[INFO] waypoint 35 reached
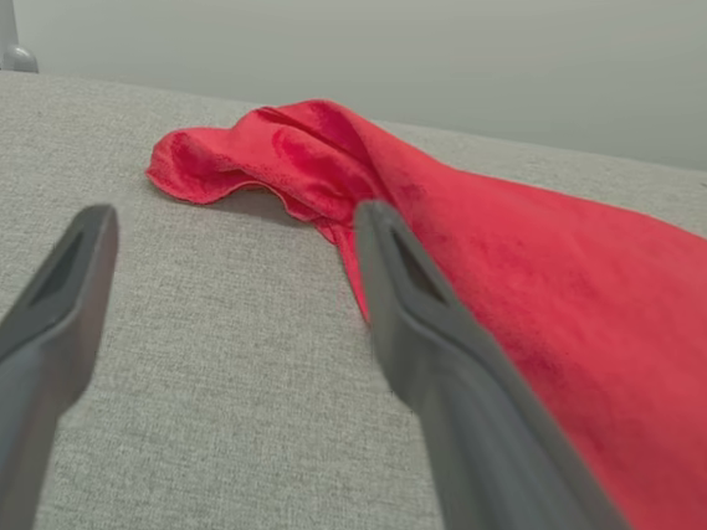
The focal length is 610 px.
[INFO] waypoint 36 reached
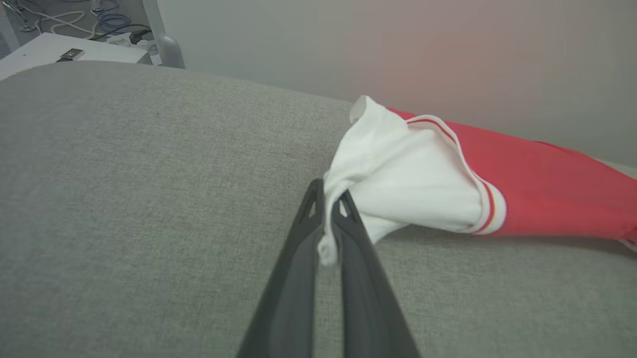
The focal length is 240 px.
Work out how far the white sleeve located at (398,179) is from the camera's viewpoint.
13.0 centimeters
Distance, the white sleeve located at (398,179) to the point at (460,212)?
3.8 centimeters
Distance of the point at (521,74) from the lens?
41.2 centimeters
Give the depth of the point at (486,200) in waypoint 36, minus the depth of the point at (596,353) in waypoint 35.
-10.9 centimeters
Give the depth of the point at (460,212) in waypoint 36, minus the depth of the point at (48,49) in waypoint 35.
-51.1 centimeters
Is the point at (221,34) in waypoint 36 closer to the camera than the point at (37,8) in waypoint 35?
yes
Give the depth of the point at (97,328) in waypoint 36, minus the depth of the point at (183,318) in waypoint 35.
-14.8 centimeters
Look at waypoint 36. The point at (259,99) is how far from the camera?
24.1 centimeters
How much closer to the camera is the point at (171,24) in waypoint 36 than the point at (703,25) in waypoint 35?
16.0 centimeters
